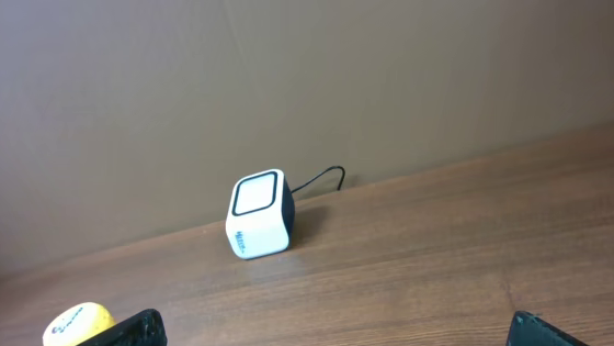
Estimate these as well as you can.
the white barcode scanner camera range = 20.1 inches
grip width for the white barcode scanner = 4.1 inches
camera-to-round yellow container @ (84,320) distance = 13.3 inches
